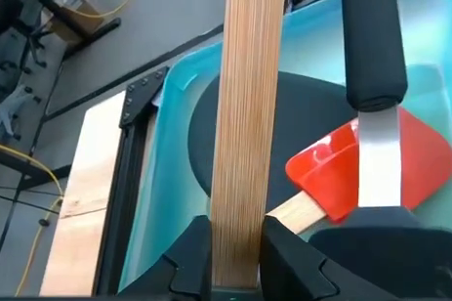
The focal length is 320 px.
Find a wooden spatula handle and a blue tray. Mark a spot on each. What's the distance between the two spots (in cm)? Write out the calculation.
Wooden spatula handle: at (253, 21), depth: about 9.0 cm
Blue tray: at (448, 99), depth: about 18.9 cm
Offset across the image: about 13.4 cm
Depth offset = 18.9 - 9.0 = 9.9 cm
Distance = sqrt(offset across the image^2 + depth offset^2) = sqrt(13.4^2 + 9.9^2) = 16.7 cm
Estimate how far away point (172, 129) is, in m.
0.26
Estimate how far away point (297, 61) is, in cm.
26.3
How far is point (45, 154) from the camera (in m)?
2.44
